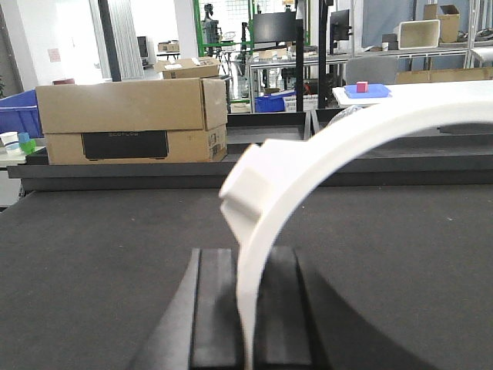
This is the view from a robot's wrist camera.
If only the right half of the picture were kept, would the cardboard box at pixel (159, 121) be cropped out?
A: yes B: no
A
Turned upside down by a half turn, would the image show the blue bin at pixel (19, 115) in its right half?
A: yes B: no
A
